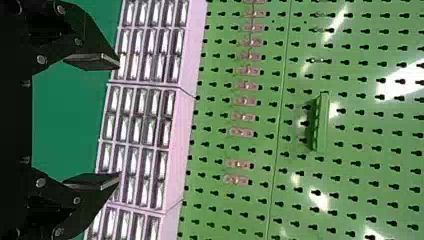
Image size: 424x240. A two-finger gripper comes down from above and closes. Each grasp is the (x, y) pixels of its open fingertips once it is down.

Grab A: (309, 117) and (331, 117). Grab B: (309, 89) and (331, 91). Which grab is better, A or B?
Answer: A

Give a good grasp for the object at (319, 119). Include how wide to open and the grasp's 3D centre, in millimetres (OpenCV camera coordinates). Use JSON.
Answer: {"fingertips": [[310, 121], [329, 123]], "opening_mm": 49, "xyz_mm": [302, 1, 608]}

